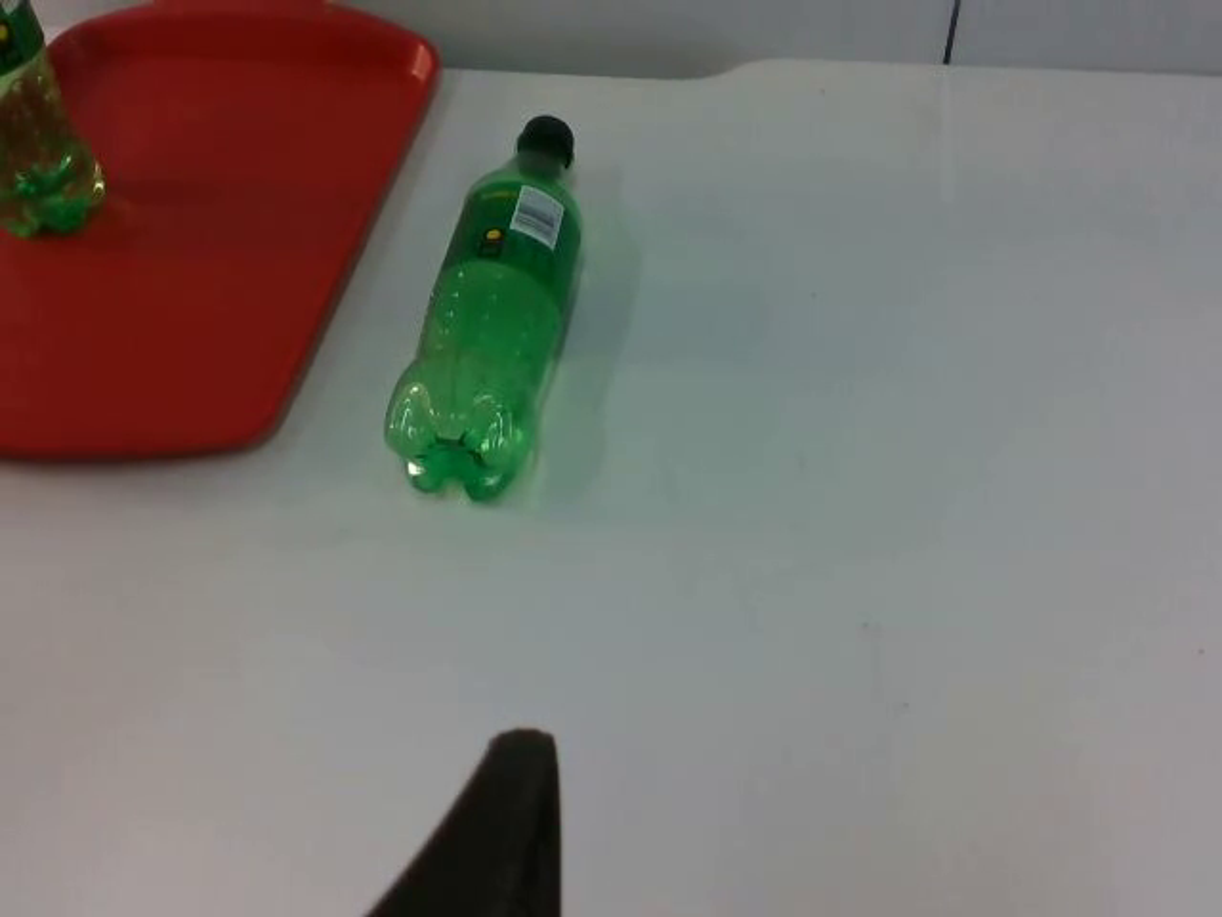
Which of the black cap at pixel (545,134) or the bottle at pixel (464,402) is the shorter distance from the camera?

bottle

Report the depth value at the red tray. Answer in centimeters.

70.1

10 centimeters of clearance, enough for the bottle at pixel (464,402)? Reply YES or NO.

YES

